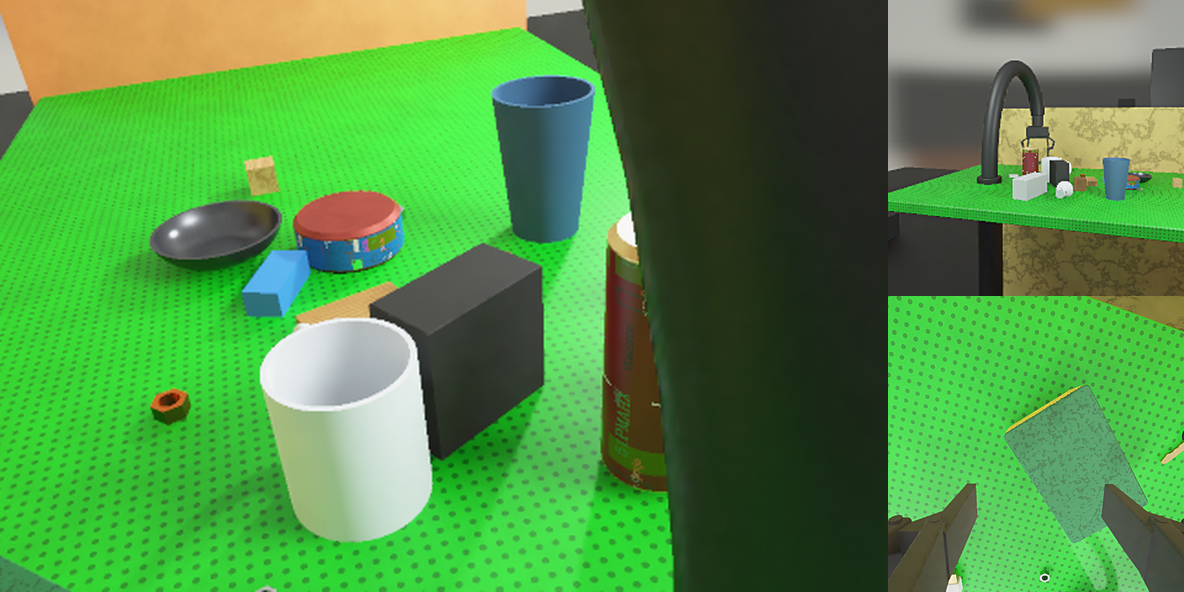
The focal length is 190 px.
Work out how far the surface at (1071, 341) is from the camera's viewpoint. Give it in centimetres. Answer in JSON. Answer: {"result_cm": 15.4}
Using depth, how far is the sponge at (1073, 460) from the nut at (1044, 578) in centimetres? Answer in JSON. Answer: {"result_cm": 14.6}
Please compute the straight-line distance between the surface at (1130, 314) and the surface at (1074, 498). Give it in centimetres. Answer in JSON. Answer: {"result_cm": 15.2}
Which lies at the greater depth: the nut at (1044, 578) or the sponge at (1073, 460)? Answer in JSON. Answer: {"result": "nut"}
